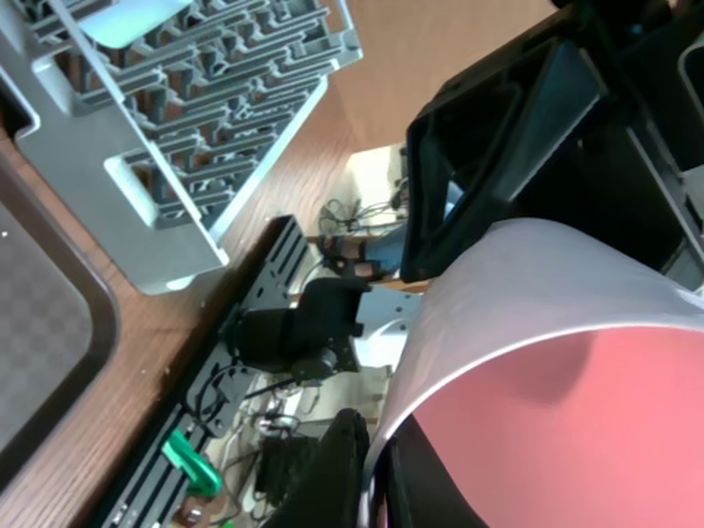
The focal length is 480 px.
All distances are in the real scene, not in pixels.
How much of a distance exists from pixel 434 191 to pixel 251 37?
1.798ft

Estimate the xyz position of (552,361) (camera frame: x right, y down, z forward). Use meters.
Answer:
(0.054, 0.026, 0.127)

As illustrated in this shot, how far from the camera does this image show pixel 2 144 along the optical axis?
0.334 meters

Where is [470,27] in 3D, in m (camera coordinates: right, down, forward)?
(0.185, -0.370, 0.736)

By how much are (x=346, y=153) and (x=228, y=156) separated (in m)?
0.392

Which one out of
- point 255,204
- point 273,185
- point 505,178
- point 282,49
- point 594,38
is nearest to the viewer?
point 505,178

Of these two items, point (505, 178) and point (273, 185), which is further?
point (273, 185)

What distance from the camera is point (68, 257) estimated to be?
14.20 inches

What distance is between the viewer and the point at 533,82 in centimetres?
13.7

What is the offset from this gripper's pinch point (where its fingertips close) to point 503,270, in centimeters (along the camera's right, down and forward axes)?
(2.8, -3.3, 0.0)

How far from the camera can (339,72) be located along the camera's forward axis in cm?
84.6

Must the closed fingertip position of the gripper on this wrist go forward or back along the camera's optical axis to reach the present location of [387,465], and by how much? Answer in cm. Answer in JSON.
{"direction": "back", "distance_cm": 2.1}

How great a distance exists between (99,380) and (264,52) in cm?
43.0

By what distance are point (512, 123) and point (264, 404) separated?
501mm

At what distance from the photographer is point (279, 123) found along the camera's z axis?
624mm

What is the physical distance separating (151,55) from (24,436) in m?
0.333

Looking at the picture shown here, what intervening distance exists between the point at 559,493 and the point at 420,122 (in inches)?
4.79

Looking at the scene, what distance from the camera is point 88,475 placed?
1.200 feet

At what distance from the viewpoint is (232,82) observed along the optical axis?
0.523 meters

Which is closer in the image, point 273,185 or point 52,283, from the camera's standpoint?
point 52,283

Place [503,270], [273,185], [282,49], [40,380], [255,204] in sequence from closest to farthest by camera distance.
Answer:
1. [503,270]
2. [40,380]
3. [282,49]
4. [255,204]
5. [273,185]

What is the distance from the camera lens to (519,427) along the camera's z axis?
4.98 inches

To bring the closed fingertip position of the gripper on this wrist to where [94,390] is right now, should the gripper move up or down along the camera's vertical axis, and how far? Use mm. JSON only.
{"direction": "down", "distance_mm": 66}

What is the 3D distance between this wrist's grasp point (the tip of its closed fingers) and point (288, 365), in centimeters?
37.4

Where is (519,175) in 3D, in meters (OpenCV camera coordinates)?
(0.045, -0.024, 0.126)

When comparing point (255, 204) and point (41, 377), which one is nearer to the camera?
point (41, 377)

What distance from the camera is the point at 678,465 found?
3.97 inches
